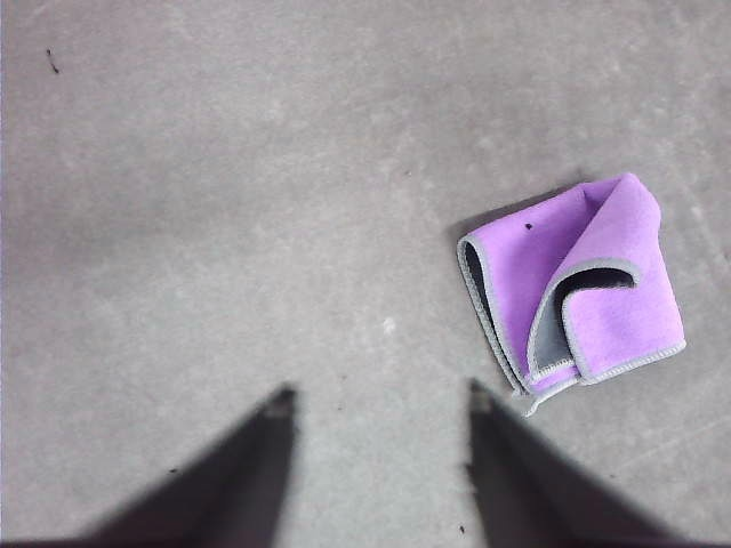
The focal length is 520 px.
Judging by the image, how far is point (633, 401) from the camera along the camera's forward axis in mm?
373

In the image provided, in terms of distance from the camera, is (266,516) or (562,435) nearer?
(266,516)

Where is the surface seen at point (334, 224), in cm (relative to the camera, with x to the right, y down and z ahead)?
(-3.0, -3.2, 33.8)

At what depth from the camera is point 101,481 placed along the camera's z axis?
0.970 ft

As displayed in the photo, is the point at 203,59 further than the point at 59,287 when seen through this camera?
Yes

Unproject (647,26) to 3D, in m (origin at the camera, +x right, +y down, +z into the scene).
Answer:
(0.206, -0.190, 0.402)

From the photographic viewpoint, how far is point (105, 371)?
11.88 inches

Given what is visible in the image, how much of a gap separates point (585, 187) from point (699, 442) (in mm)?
205

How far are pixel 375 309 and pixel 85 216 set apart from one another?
182 mm

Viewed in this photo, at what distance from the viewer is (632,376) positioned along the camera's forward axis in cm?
37.4

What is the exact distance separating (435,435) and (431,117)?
0.215 m

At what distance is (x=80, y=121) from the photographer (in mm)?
311

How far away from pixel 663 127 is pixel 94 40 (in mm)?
397

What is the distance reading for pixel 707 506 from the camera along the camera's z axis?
1.238ft

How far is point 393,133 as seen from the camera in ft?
1.155

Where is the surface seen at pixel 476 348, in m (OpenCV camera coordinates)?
(0.065, 0.051, 0.351)

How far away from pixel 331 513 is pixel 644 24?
42.0 centimetres

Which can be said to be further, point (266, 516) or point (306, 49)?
point (306, 49)

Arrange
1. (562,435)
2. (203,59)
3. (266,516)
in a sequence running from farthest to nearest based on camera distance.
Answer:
(562,435), (203,59), (266,516)

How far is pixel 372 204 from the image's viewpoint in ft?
1.131

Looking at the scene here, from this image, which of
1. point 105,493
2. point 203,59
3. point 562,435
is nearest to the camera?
point 105,493

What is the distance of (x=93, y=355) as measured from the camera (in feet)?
0.987

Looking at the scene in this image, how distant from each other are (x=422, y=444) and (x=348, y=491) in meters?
0.054
